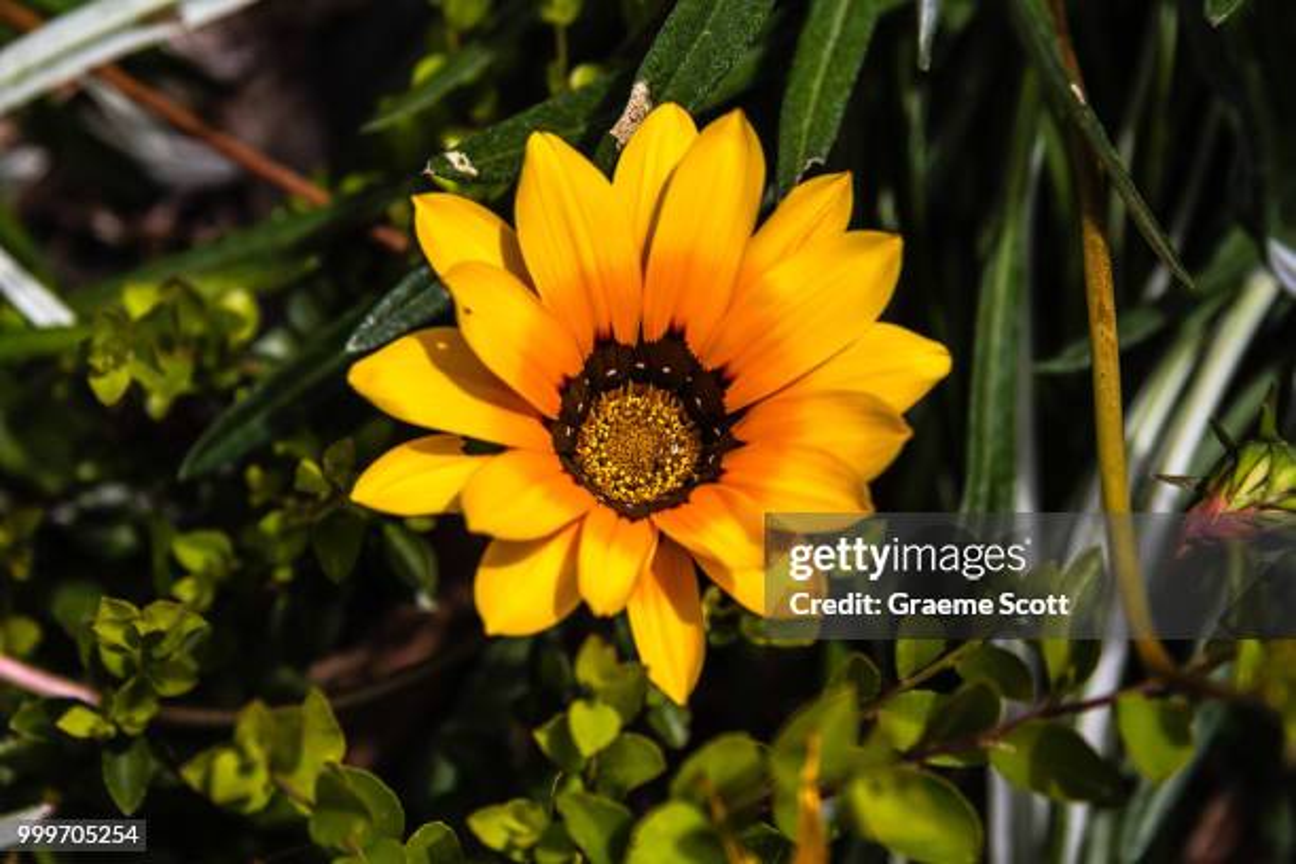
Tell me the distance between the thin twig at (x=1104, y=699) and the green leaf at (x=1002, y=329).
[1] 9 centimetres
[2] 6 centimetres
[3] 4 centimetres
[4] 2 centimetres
1

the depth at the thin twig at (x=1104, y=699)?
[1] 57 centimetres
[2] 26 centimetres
2

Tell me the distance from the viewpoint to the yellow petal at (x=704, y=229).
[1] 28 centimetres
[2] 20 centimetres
1

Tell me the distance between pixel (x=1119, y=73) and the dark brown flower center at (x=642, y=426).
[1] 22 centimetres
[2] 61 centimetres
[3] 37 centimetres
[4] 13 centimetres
4

